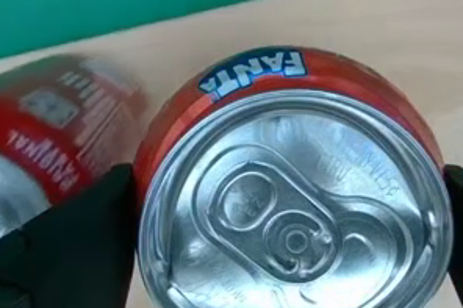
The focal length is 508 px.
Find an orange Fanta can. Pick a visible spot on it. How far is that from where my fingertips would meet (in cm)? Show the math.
Where the fingertips would meet: at (288, 189), depth ≈ 11.0 cm
Orange Fanta can: at (291, 213), depth ≈ 8.0 cm
Ahead = object depth − fingertip depth = 8.0 − 11.0 = -3.0 cm
Right of the fingertips ≈ -0.2 cm
Down from the fingertips ≈ -0.1 cm
Straight-line distance = √(ahead² + right² + down²) = √((-3.0)² + (-0.2)² + (-0.1)²) = 3.0 cm
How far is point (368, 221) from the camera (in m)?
0.08
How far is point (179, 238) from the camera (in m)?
0.08
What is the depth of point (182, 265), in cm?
8.3
